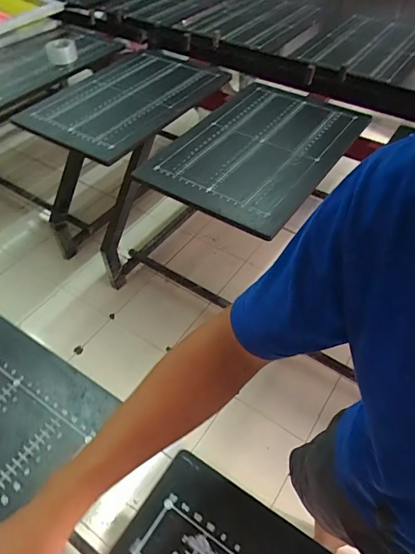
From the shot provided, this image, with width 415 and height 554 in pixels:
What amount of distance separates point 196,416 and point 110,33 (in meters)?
1.745

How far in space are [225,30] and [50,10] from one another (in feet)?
2.593

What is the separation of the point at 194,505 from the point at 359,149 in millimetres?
1122

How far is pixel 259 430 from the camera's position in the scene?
1.557 m

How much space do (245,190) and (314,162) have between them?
0.722 feet

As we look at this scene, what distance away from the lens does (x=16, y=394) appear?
0.652 metres

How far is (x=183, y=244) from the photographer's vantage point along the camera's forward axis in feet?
7.069

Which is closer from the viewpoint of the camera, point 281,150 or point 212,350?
point 212,350

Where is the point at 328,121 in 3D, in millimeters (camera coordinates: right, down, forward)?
(355, -455, 1196)

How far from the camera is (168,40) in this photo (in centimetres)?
160.6

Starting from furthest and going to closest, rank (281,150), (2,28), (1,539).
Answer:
1. (2,28)
2. (281,150)
3. (1,539)

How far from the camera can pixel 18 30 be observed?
1.661 m

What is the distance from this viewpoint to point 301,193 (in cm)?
100.0

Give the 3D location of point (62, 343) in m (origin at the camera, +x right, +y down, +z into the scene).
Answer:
(-0.711, 0.324, 2.003)

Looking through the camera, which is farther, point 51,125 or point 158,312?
point 158,312

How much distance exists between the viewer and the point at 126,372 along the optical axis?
5.602 feet

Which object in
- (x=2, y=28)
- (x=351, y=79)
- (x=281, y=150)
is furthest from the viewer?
(x=2, y=28)

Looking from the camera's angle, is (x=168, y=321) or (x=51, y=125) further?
(x=168, y=321)

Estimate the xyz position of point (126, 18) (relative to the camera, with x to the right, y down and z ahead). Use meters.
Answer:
(-0.338, -1.081, 1.712)

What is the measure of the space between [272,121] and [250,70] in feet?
1.202

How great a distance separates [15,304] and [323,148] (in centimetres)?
166.4

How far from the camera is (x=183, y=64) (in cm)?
148.9

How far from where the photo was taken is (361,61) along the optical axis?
1452mm
